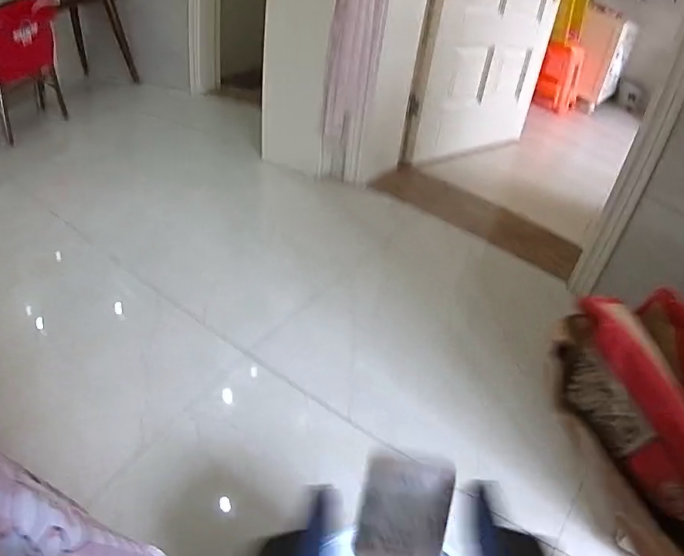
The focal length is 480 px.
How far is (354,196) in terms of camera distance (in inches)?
61.91

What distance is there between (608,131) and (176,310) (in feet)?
9.196

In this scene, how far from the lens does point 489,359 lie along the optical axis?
41.76 inches

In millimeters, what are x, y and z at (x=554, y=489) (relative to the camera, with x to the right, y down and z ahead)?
(421, 408, 806)

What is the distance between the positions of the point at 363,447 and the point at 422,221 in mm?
828

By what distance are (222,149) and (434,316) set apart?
1.152 meters

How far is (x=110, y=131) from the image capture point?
202.2 cm

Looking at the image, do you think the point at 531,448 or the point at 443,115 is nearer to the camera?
the point at 531,448

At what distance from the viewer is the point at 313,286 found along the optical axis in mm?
1215

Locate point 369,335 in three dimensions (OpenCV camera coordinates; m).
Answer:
(0.063, 0.133, 1.096)

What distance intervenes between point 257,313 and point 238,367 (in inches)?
6.58

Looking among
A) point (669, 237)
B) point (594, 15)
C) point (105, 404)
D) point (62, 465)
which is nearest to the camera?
point (62, 465)

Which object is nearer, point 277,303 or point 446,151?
point 277,303

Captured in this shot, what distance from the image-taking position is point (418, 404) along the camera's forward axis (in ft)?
3.129

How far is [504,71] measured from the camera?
178.7 centimetres

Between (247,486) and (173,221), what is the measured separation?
0.918 m

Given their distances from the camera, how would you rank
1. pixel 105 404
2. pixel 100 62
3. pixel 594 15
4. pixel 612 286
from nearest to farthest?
pixel 105 404
pixel 612 286
pixel 594 15
pixel 100 62

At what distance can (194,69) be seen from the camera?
231.5 centimetres

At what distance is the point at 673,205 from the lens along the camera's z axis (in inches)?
38.75

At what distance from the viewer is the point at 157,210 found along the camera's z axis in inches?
58.14

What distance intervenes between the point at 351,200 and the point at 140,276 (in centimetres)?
70.6

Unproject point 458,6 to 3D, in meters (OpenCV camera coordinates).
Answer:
(0.357, -0.954, 1.410)

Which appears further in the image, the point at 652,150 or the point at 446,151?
the point at 446,151
